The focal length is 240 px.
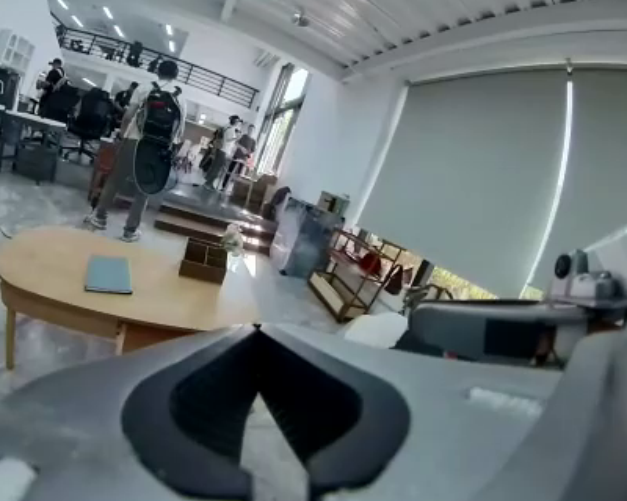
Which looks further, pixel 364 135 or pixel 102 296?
pixel 364 135

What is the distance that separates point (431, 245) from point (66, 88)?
5.184 metres

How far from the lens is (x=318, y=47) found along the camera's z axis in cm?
250.1

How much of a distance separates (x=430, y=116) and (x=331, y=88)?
5.970 feet

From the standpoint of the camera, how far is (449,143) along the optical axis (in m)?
1.980

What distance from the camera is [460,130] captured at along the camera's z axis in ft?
6.207

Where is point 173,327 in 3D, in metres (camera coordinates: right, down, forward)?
(-0.398, 0.247, 0.618)

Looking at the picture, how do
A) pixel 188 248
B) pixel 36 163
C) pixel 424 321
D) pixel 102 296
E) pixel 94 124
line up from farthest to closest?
pixel 94 124 > pixel 36 163 > pixel 188 248 > pixel 102 296 > pixel 424 321

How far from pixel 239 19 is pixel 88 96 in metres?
2.582

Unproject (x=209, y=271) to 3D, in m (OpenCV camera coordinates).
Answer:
(-0.417, 0.098, 0.909)

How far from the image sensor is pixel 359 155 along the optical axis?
8.601ft

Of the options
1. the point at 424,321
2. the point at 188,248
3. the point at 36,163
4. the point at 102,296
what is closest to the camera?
the point at 424,321

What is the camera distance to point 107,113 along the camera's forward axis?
7.346 feet

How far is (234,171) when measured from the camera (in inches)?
161.28

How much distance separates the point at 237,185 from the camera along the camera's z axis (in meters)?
3.926

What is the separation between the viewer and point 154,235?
1.981 meters

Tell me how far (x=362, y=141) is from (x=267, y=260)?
1769 mm

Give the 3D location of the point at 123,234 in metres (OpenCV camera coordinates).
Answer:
(-1.673, -0.085, 1.673)

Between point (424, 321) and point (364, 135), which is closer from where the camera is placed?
point (424, 321)

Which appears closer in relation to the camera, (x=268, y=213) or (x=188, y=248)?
(x=188, y=248)

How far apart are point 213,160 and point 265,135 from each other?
1850 mm

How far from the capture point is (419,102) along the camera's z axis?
7.282 feet

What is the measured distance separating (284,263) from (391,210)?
1219 mm
